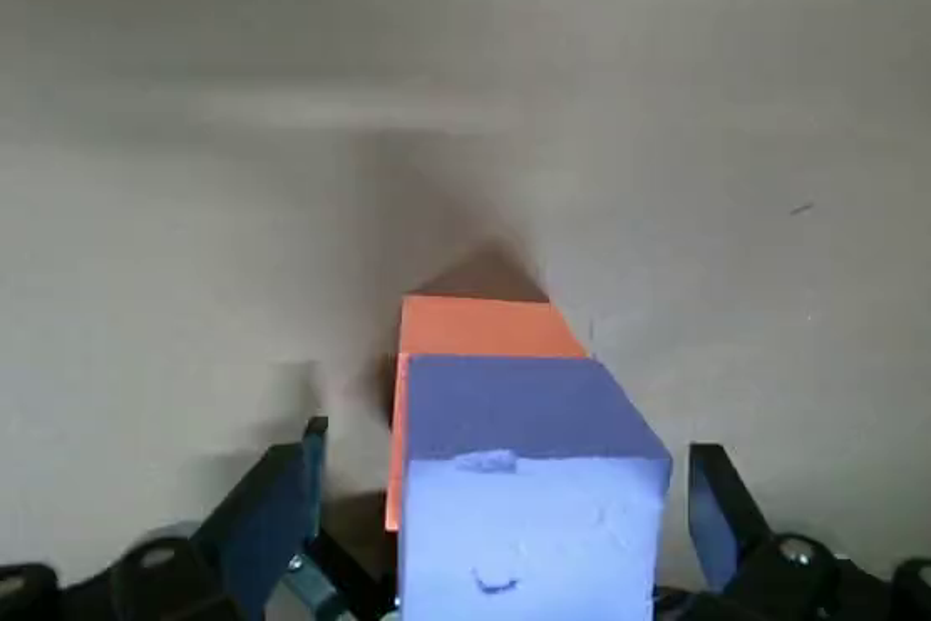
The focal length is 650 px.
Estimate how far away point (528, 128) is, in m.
0.250
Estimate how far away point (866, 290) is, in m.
0.291
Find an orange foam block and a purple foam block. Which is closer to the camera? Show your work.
Orange foam block: pixel (444, 327), depth: about 21.8 cm
Purple foam block: pixel (538, 474), depth: about 13.3 cm
Depths: 13.3 < 21.8
Closer to the camera: purple foam block
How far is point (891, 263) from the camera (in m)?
0.291
